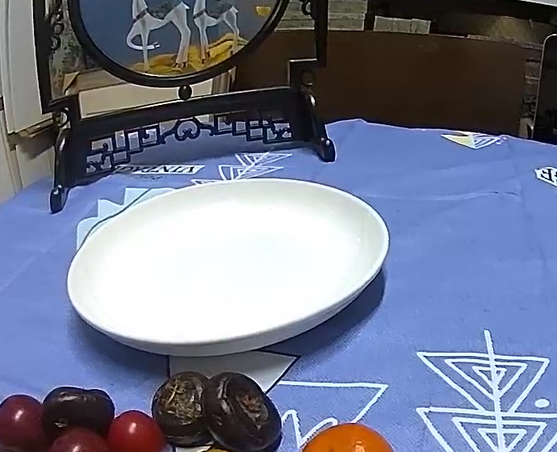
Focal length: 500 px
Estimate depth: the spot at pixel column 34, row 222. 57.9 cm.
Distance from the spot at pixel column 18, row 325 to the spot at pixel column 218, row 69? 43.2 cm.
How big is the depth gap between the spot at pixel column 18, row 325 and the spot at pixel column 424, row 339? 6.3 cm.
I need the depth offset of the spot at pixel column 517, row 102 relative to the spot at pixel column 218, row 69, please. 54.5 cm.
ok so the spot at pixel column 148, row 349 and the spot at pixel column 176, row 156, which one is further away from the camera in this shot The spot at pixel column 176, row 156.
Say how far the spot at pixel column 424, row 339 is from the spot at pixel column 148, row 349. 17.9 cm.
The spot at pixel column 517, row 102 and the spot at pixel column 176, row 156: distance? 95.5 cm.
